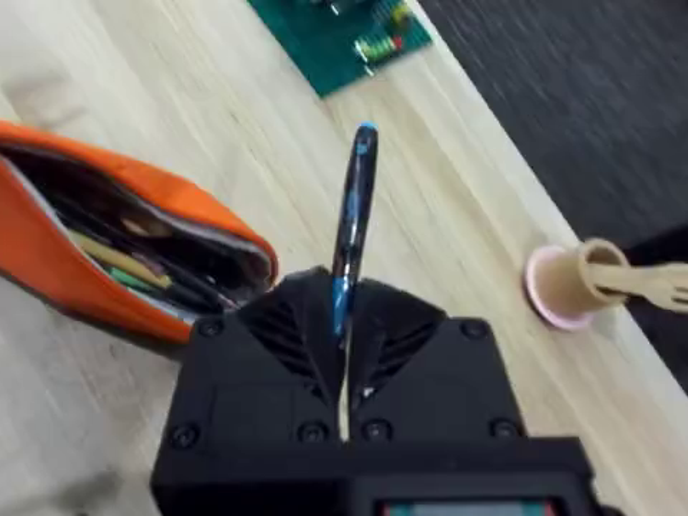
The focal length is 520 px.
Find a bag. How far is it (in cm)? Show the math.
Pixel: (92, 227)
Edges: (50, 300), (105, 151)
Size in the image = sqrt((105 - 50)^2 + (300 - 151)^2) = 159 px
Actual size: about 9.5 cm
Depth = focal length * actual size / size in the image = 520 * 9.5 / 159 = 31.1 cm
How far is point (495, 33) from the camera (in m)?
1.990
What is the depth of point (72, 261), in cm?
28.3
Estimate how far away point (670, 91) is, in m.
2.325
